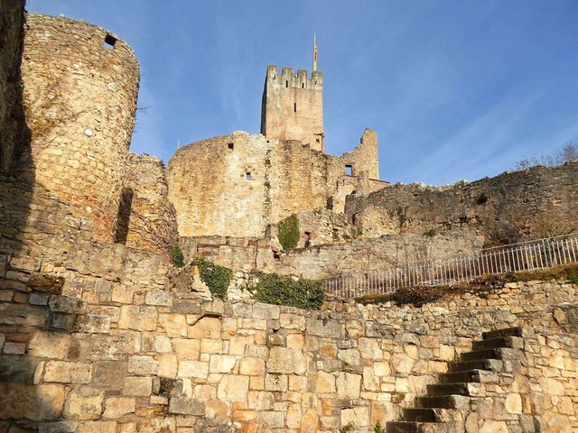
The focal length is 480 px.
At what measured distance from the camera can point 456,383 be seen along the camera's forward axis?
25.1 feet

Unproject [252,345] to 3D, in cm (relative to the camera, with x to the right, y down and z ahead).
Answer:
(-51, 181, 678)

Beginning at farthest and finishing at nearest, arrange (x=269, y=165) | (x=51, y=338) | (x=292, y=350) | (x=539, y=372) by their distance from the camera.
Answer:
1. (x=269, y=165)
2. (x=539, y=372)
3. (x=292, y=350)
4. (x=51, y=338)

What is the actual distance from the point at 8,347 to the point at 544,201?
71.1 feet

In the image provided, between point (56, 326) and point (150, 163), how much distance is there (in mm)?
11816

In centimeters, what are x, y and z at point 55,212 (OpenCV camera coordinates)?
(-443, -8, 919)

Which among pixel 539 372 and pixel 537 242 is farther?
pixel 537 242

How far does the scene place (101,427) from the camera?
5.29 metres

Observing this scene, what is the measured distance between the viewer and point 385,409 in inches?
298

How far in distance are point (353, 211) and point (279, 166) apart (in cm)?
628

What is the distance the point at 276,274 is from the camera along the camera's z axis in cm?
1489

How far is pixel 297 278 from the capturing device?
49.7 feet

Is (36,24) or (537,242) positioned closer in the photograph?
(36,24)

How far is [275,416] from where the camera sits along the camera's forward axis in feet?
21.6

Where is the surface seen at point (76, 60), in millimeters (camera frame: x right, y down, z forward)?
(-5058, -3705, 11523)

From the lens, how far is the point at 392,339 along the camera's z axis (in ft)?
26.3

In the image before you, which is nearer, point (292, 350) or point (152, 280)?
point (292, 350)

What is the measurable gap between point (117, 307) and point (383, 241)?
15.5 metres

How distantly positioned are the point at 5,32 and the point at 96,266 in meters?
4.71

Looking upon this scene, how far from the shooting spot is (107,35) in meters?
12.1

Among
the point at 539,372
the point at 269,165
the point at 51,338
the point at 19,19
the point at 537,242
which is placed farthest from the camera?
the point at 269,165

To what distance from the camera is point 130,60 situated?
41.2 feet

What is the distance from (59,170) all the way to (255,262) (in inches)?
347
